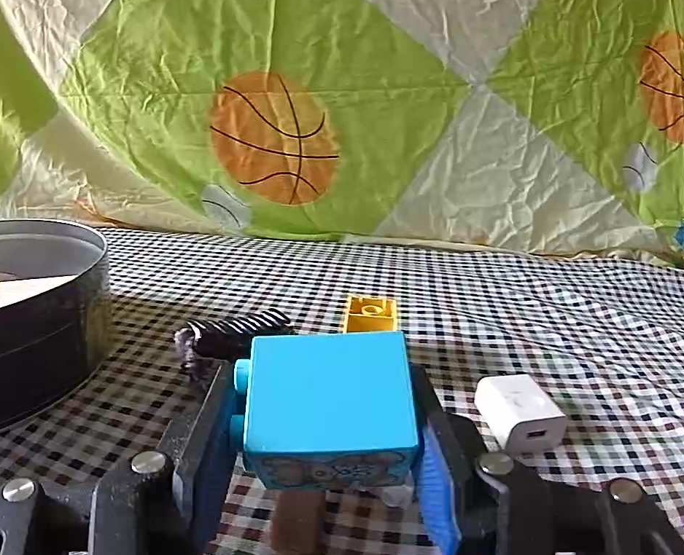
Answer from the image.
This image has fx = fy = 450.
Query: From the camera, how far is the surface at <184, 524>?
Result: About 67 mm
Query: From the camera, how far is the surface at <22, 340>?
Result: About 190 mm
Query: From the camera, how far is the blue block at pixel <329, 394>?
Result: About 100 mm
